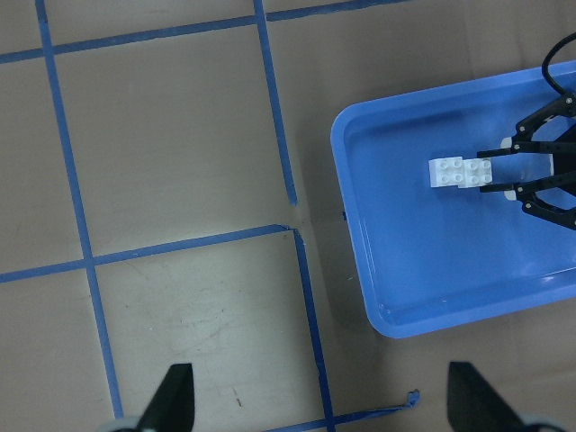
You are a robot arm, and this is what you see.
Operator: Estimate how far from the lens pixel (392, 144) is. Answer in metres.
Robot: The depth is 0.489 metres.
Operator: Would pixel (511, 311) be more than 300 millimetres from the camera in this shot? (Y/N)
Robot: Y
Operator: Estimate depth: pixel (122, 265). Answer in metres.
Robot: 0.478 metres.
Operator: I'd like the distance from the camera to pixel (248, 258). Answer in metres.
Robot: Somewhere near 0.487 metres.
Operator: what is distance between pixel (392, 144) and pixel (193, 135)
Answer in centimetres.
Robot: That's roughly 23.2 centimetres.
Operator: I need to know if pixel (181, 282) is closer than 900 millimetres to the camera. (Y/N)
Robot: Y
